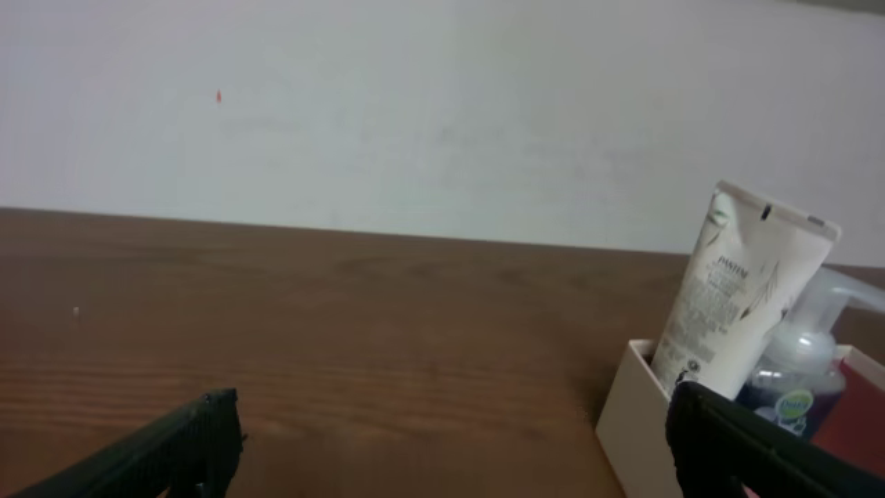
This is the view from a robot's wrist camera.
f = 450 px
Query: Which one is less far from the gripper tips: the bottle at pixel (801, 374) or the tube at pixel (732, 282)?
[A] the bottle [B] the tube
Result: B
